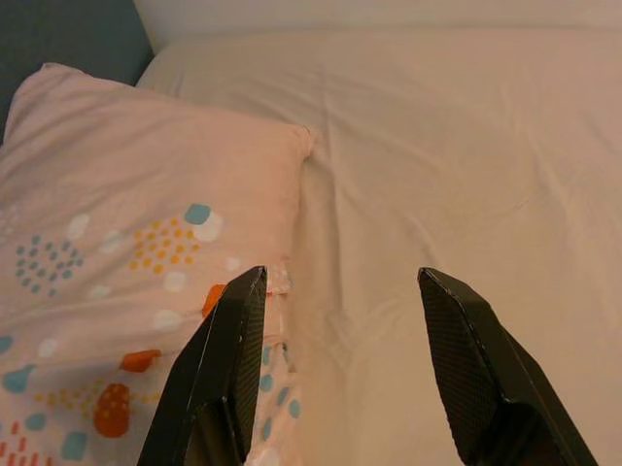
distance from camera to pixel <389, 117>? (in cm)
About 63 centimeters.
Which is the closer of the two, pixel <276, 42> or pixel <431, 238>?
Pixel <431, 238>.
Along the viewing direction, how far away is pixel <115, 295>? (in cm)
About 32 centimeters.
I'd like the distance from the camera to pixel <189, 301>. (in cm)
About 33 centimeters.
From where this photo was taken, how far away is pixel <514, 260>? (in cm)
About 45 centimeters.
